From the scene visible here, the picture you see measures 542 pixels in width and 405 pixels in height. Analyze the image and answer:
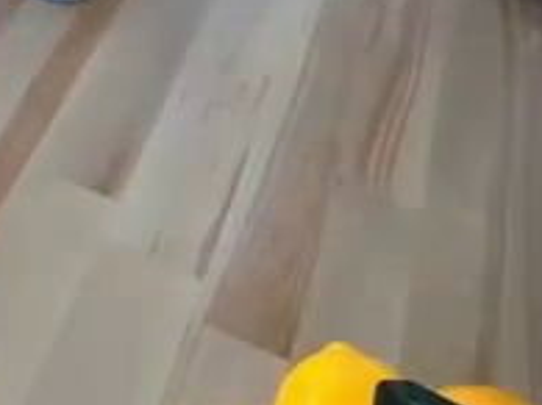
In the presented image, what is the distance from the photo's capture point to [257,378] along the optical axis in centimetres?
35.3

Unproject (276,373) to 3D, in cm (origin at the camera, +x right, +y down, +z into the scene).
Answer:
(0.1, 6.8, 35.8)

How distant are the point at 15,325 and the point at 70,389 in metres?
0.033

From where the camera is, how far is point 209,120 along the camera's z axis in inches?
17.50

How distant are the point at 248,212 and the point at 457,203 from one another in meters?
0.114

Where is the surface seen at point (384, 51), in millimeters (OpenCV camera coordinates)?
(61, -85, 538)

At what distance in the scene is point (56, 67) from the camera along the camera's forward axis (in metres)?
0.430

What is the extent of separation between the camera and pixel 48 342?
1.074 ft

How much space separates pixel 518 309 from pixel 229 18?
215mm

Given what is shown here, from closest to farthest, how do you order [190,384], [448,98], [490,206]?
[190,384] → [490,206] → [448,98]

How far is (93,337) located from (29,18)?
0.191 m

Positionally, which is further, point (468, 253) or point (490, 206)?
point (490, 206)

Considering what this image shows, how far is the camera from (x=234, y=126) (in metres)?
0.448

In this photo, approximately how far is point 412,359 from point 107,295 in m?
0.132

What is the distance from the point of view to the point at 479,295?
43.1 cm

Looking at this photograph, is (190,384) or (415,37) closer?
(190,384)

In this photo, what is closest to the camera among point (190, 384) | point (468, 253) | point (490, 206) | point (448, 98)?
point (190, 384)

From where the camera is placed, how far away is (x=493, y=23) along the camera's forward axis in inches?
23.63

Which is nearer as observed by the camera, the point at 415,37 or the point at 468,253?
the point at 468,253

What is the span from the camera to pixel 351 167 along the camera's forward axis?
1.507 feet

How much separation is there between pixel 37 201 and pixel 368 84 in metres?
0.212

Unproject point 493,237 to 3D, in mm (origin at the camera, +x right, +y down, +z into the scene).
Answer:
(105, 18, 462)

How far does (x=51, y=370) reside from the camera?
32.1cm
